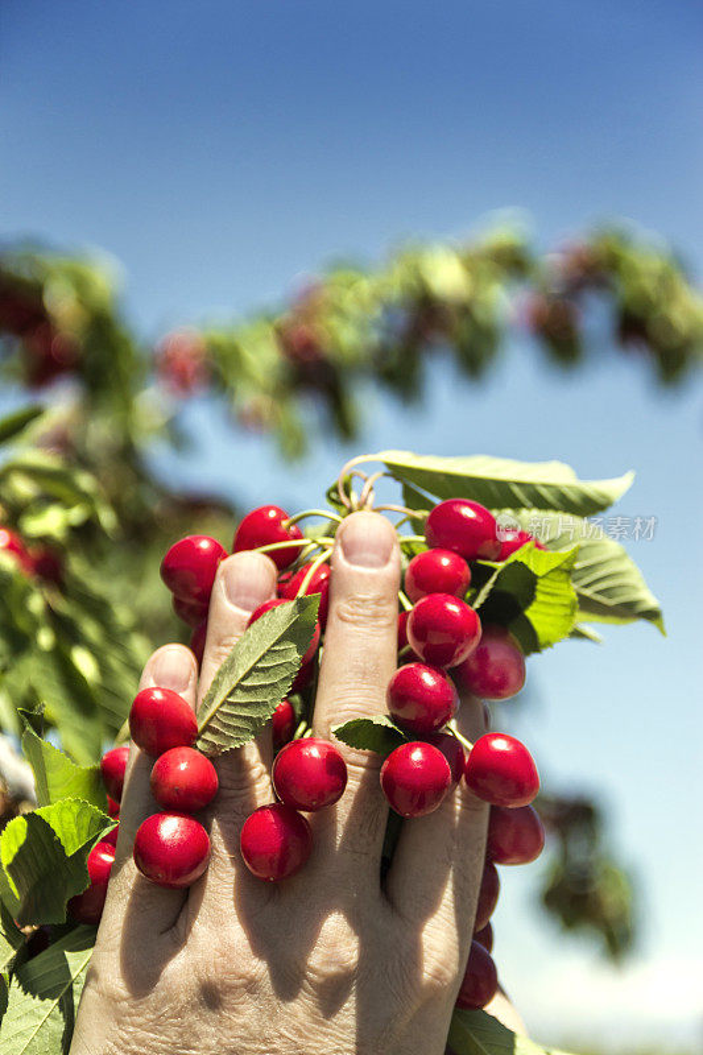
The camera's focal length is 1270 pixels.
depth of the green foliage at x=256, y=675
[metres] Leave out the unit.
0.301
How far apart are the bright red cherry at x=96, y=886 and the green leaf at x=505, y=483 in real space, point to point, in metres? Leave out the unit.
0.151
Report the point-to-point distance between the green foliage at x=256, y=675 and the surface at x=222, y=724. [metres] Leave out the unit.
0.016
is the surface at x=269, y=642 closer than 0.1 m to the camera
No.
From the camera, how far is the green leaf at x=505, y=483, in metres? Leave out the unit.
0.346
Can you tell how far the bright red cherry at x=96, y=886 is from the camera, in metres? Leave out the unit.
0.324
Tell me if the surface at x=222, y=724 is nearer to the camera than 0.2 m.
No.
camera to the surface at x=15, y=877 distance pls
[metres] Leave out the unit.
0.306
